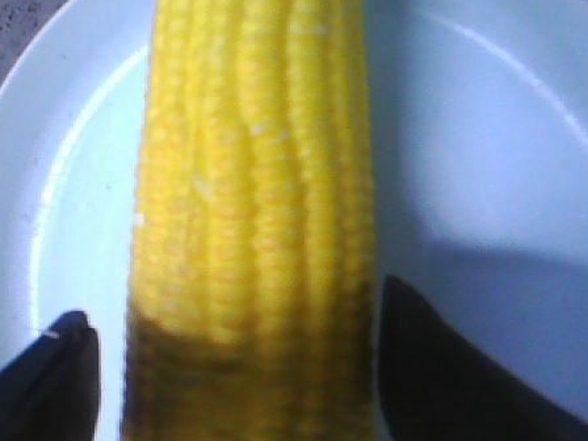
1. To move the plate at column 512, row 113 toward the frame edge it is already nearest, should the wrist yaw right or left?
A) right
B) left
B) left
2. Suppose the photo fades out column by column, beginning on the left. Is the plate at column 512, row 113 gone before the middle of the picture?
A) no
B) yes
A) no
